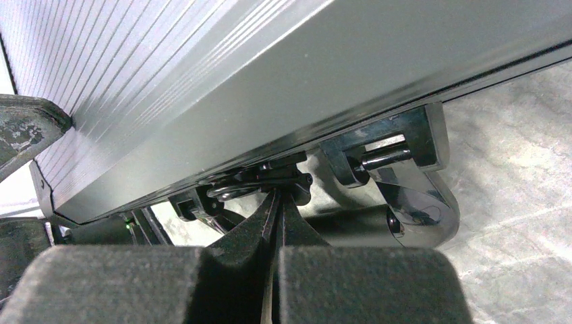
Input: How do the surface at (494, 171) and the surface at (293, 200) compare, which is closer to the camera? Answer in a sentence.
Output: The surface at (494, 171) is nearer.
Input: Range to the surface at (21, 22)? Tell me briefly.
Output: 5.8 inches, roughly.
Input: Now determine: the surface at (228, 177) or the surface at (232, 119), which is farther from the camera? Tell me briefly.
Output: The surface at (228, 177), by depth.
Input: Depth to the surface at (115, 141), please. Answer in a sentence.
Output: It's 3.7 inches away.
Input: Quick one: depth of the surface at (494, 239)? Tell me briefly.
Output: Approximately 4.5 inches.
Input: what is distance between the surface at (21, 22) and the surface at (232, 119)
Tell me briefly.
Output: Roughly 6.4 inches.
